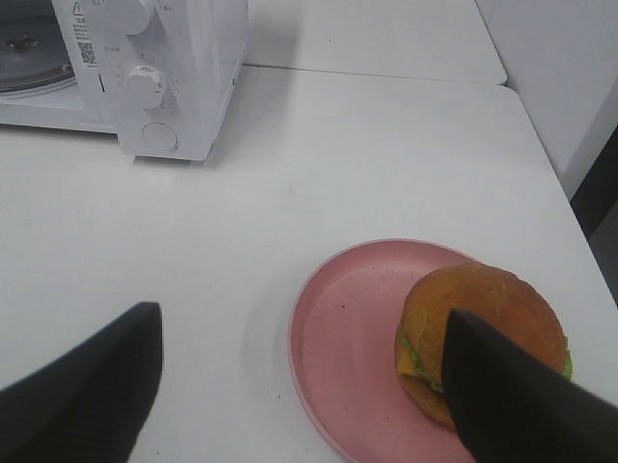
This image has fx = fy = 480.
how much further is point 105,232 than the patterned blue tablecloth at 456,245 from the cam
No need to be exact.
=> No patterned blue tablecloth visible.
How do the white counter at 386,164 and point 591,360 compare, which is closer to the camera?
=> Point 591,360.
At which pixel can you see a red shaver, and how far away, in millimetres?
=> No red shaver in this image.
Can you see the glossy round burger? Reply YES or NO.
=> YES.
